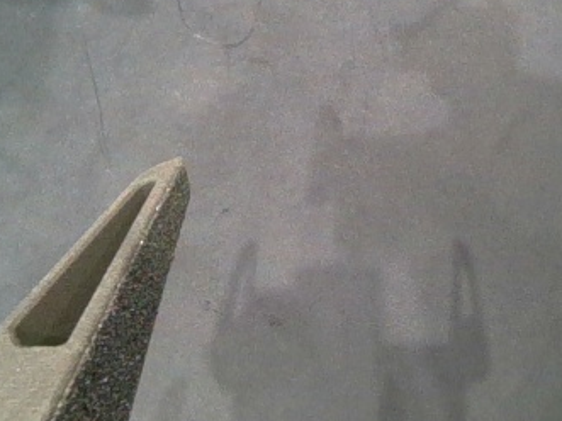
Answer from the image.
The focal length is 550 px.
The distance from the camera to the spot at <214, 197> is 27.6cm.
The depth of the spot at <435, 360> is 25.9cm.
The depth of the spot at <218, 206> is 27.5cm.
